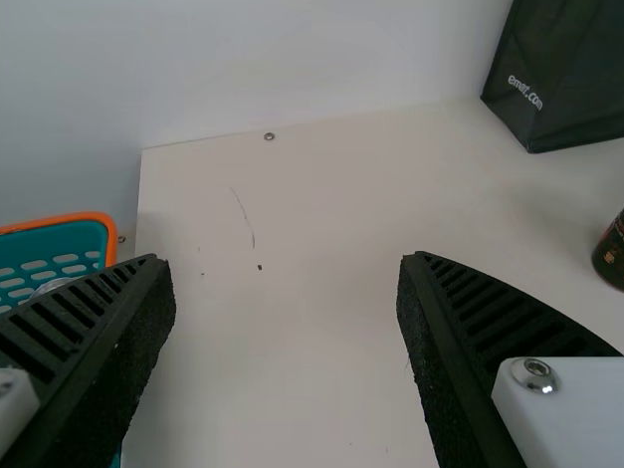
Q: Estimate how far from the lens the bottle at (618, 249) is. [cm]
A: 34.6
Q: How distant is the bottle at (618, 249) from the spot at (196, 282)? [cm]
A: 39.5
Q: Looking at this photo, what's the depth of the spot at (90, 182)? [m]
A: 0.542
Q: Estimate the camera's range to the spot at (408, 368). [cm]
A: 32.9
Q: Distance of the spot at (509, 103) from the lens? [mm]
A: 508
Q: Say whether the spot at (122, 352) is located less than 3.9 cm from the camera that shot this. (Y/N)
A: N
